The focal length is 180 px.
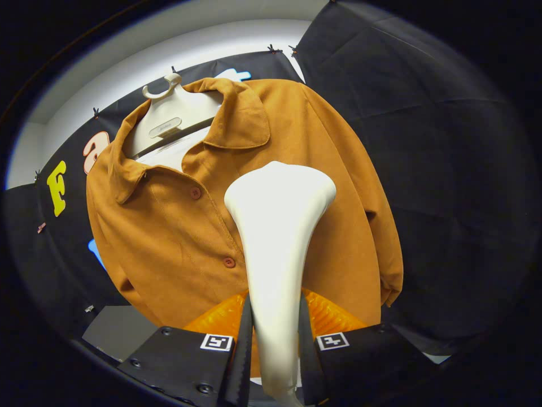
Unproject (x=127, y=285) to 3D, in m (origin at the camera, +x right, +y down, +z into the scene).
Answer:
(-0.234, 0.147, 0.201)

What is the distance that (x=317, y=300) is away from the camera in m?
0.107

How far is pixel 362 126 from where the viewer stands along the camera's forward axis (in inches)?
25.71

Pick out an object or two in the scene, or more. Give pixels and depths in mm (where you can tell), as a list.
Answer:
- white garment steamer [276, 237]: 117 mm
- pale plastic hanger [167, 116]
- rust-orange shirt [182, 237]: 207 mm

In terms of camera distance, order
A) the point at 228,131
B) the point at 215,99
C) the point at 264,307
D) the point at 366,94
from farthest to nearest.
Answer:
the point at 366,94 → the point at 215,99 → the point at 228,131 → the point at 264,307

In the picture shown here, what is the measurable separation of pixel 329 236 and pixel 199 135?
219 mm

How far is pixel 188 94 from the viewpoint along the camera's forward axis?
0.714 ft

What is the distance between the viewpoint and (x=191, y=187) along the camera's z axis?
0.655ft

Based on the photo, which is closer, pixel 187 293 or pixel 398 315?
pixel 187 293

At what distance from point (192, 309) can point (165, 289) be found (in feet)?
0.173

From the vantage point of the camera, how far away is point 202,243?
0.207 meters

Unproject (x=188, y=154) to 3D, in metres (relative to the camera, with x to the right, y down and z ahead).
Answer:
(-0.099, -0.068, 0.200)

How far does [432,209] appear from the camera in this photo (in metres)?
0.444

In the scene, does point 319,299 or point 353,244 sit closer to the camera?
point 319,299

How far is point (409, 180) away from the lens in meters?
0.517

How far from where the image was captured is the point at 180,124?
202 millimetres

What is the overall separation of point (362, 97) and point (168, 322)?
0.981 m

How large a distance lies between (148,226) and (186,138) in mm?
141
